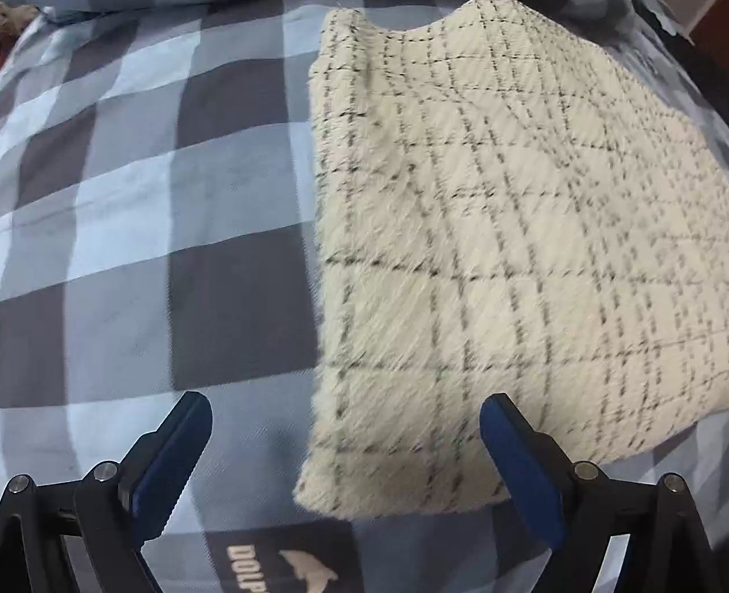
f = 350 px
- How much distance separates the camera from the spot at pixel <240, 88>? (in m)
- 0.201 m, roughly.
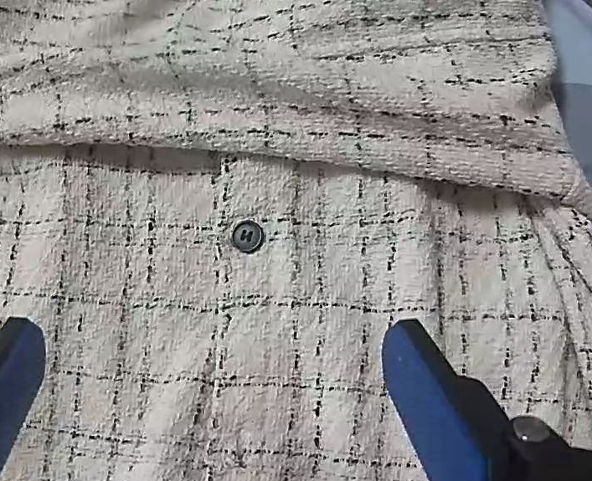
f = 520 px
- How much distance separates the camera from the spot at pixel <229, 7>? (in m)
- 0.268 m, roughly.
